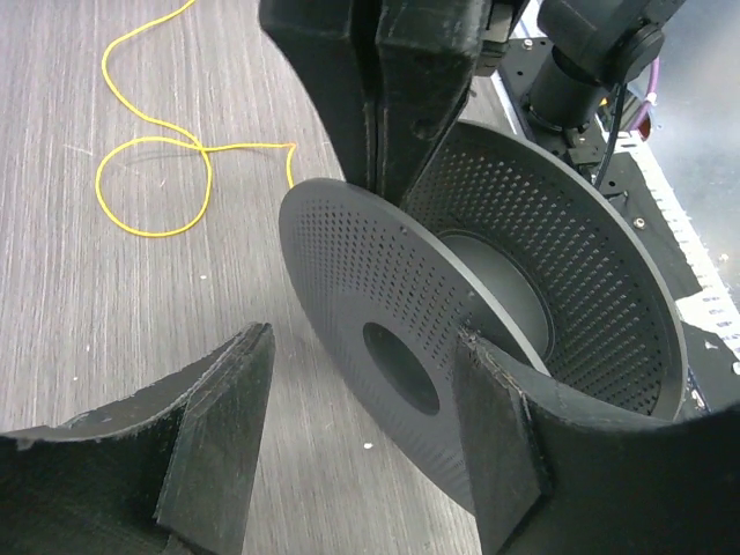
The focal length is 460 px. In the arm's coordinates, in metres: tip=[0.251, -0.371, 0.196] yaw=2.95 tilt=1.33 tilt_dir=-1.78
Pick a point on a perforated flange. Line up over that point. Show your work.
Perforated flange: at (386, 295)
Where the gripper would land: (352, 421)
Error right in the image ≈ 0.011 m
Error up in the image ≈ 0.023 m
Image right, in the arm's axes = (cos(yaw), sin(yaw)) = (cos(2.95), sin(2.95)) = (-0.982, 0.190)
Image up, in the arm's axes = (-sin(yaw), cos(yaw)) = (-0.190, -0.982)
Move = error right × image right + error up × image up = 0.011 × (-0.982, 0.190) + 0.023 × (-0.190, -0.982) = (-0.015, -0.020) m
Goal = tip + move = (0.251, -0.371) + (-0.015, -0.020) = (0.236, -0.391) m
Length of the move = √((-0.015)² + (-0.020)²) = 0.025 m
Lined up before moving (within 0.02 m)? 0.025 ≥ 0.02, so no
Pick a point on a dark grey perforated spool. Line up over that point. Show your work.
Dark grey perforated spool: at (491, 185)
Where the gripper would land: (352, 421)
Error right in the image ≈ 0.065 m
Error up in the image ≈ 0.089 m
Image right, in the arm's axes = (cos(yaw), sin(yaw)) = (cos(2.95), sin(2.95)) = (-0.982, 0.190)
Image up, in the arm's axes = (-sin(yaw), cos(yaw)) = (-0.190, -0.982)
Move = error right × image right + error up × image up = 0.065 × (-0.982, 0.190) + 0.089 × (-0.190, -0.982) = (-0.081, -0.075) m
Goal = tip + move = (0.251, -0.371) + (-0.081, -0.075) = (0.170, -0.446) m
Length of the move = √((-0.081)² + (-0.075)²) = 0.110 m
Lined up before moving (within 0.02 m)? 0.110 ≥ 0.02, so no
